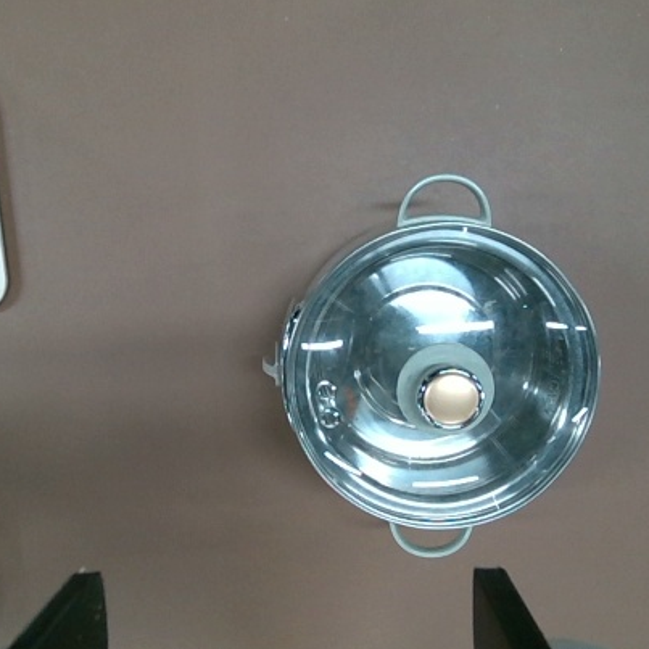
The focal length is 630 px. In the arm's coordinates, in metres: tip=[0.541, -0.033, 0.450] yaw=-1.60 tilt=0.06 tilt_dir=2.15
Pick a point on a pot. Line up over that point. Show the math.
Pot: at (442, 388)
Spot straight below the gripper: (337, 352)
Error right in the picture ≈ 0.075 m
Error up in the picture ≈ -0.007 m
Picture right, in the arm's axes = (cos(yaw), sin(yaw)) = (cos(-1.60), sin(-1.60)) = (-0.029, -1.000)
Picture up, in the arm's axes = (-sin(yaw), cos(yaw)) = (1.000, -0.029)
Move = error right × picture right + error up × picture up = 0.075 × (-0.029, -1.000) + (-0.007) × (1.000, -0.029) = (-0.009, -0.075) m
Goal = tip + move = (0.541, -0.033) + (-0.009, -0.075) = (0.532, -0.108) m
Distance to move = √((-0.009)² + (-0.075)²) = 0.076 m
Lined up before the move (within 0.02 m)? 0.076 ≥ 0.02, so no
